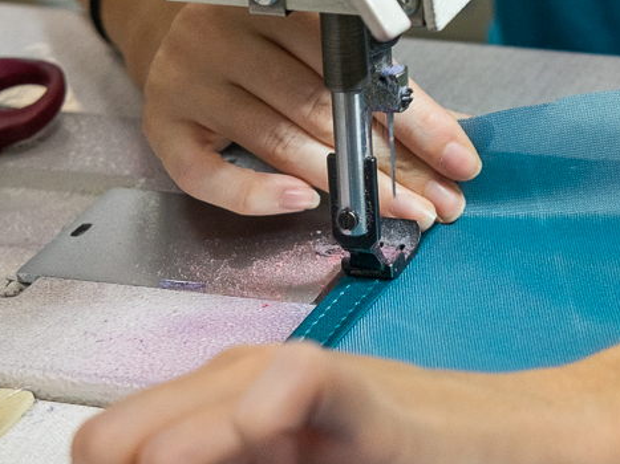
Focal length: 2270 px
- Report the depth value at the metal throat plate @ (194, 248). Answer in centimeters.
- 67.9cm
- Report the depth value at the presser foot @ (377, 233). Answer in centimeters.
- 65.2cm
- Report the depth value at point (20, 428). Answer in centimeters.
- 60.9cm
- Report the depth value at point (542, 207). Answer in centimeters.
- 69.1cm
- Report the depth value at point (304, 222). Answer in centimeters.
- 69.1cm
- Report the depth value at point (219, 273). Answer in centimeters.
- 66.7cm
